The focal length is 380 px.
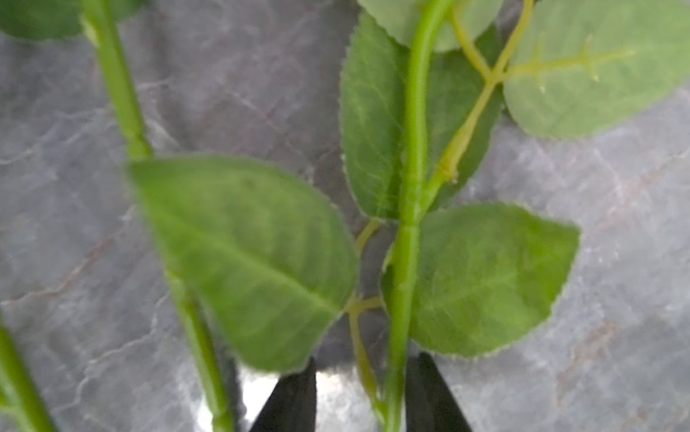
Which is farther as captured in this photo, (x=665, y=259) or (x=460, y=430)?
(x=665, y=259)

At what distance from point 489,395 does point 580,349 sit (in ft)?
0.090

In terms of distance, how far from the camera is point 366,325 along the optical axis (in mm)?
103

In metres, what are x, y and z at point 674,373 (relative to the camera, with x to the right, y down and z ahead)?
(0.093, 0.040, 0.109)

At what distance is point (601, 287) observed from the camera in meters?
0.101

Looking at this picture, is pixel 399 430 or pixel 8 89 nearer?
pixel 8 89

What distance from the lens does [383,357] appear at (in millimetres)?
105

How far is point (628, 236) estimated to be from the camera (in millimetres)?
98

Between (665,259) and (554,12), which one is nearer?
(554,12)

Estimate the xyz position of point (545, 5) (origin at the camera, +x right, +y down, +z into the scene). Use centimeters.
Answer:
(4.6, -4.5, 7.9)

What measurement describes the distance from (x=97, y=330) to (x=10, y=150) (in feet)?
0.151

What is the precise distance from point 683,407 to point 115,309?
0.158 meters

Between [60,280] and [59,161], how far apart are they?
28mm

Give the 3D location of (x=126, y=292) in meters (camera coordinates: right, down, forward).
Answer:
(-0.055, 0.017, 0.100)

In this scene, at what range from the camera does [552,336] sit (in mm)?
105

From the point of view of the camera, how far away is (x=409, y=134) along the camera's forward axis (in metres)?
0.080

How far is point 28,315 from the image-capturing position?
102 mm

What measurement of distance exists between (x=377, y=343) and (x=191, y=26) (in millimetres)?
87

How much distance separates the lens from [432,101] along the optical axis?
8.1 cm

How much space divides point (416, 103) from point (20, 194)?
9.6 cm

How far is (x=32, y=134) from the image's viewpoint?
89mm
